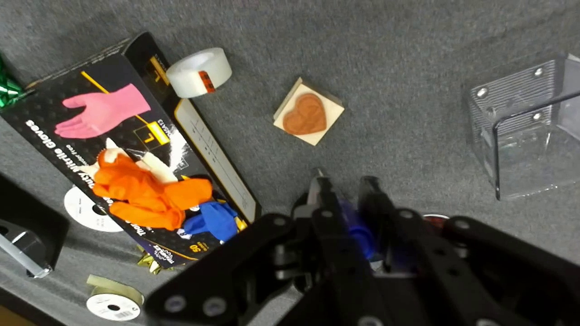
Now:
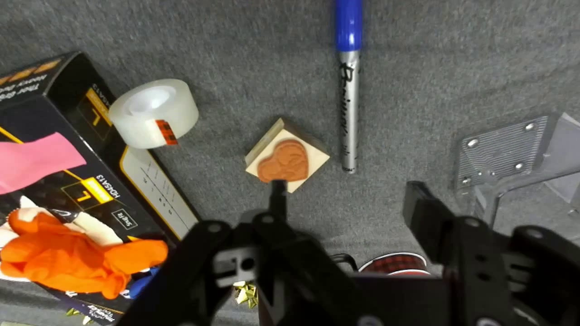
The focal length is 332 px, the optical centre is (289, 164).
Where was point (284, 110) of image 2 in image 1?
[302, 69]
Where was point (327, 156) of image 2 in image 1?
[342, 108]
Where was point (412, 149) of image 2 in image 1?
[423, 102]
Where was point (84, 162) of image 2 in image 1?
[149, 108]
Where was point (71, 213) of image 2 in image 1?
[140, 153]
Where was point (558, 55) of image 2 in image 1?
out of view
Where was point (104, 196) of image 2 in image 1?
[163, 138]
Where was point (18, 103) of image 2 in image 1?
[106, 61]
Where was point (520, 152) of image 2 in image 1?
[535, 101]
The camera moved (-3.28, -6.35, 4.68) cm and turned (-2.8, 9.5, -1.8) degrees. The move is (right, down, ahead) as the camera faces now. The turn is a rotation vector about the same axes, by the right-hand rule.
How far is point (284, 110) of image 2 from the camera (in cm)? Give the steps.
Same point in image 1: (302, 69)
Lens distortion: small
Corrected for the turn = (302, 69) rotated by (2.8, -9.5, 1.8) degrees = (250, 50)
Disparity in y = 50 − 110 = -60 px
Pixels from centre = 50 − 164 = -114 px
Depth = (focal length × move down − pixels from centre × move ahead) / disparity = (332 × (-6.35) − (-114) × 4.68) / (-60) = (-2108.2 − (-533.52)) / (-60) = -1574.68 / (-60) = 26.2 cm
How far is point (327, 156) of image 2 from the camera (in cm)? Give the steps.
Same point in image 1: (342, 108)
Lens distortion: small
Corrected for the turn = (342, 108) rotated by (2.8, -9.5, 1.8) degrees = (289, 93)
Disparity in y = 93 − 156 = -63 px
Pixels from centre = 93 − 164 = -71 px
Depth = (focal length × move down − pixels from centre × move ahead) / disparity = (332 × (-6.35) − (-71) × 4.68) / (-63) = (-2108.2 − (-332.28)) / (-63) = -1775.92 / (-63) = 28.2 cm
